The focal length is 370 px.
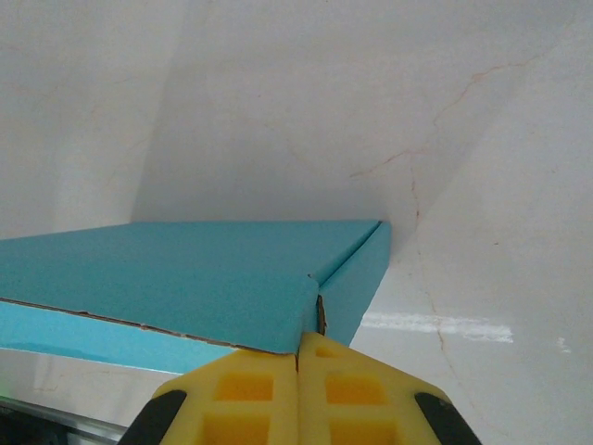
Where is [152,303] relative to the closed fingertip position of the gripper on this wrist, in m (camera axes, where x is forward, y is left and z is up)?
(0.007, 0.041, 0.011)

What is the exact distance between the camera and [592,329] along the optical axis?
7.33 inches

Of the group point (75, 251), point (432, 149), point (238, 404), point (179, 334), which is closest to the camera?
point (238, 404)

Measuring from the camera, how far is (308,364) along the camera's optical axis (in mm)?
74

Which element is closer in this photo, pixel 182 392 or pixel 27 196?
pixel 182 392

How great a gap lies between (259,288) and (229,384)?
37 millimetres

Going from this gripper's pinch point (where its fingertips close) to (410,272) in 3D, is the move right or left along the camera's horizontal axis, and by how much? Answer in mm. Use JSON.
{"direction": "right", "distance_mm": 67}

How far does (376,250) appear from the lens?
0.586 ft

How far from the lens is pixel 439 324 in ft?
0.702

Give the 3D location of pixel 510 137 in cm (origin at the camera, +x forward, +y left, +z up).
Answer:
(18.4, -11.0, 4.3)

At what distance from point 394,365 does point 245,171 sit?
0.516 ft

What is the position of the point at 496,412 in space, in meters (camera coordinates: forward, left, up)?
(0.211, -0.118, -0.111)

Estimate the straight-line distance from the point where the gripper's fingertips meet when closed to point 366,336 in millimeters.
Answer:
150

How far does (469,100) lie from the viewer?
7.39 inches

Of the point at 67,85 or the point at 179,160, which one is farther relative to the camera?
the point at 67,85

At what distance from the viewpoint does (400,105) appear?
0.200 m

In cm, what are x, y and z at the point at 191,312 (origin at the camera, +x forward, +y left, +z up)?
(9.3, 2.7, -2.3)

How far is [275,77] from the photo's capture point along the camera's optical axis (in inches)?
8.78

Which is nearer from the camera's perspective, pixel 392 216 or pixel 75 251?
pixel 75 251

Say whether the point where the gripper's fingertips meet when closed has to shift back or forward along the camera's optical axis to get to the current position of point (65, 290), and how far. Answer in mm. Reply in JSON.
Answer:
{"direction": "forward", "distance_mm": 22}

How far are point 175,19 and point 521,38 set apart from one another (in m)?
0.206

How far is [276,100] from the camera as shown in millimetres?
225

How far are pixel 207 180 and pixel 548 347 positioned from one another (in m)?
0.228

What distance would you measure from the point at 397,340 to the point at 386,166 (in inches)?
4.23

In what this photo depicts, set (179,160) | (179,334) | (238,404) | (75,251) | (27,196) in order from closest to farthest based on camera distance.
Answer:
(238,404), (179,334), (75,251), (179,160), (27,196)

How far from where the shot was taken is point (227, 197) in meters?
0.250

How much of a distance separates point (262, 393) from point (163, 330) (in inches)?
1.17
